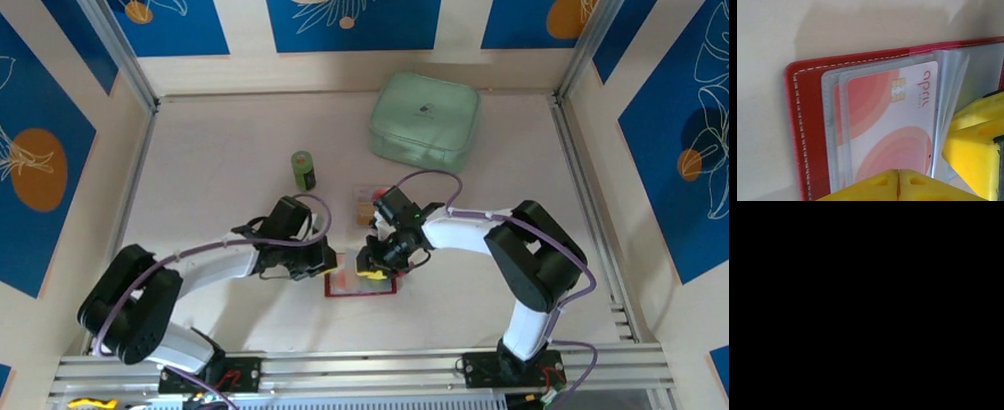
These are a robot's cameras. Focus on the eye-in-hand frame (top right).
Input: What is the depth gap between the gripper fingertips and the white credit card @ (889,117), along the approach direction only in cm?
Output: Looks like 3.0 centimetres.
Input: Which horizontal and vertical shift centers the end effector on the white credit card @ (889,117) in cm?
Output: Move the gripper 0.4 centimetres to the left and 1.1 centimetres up.
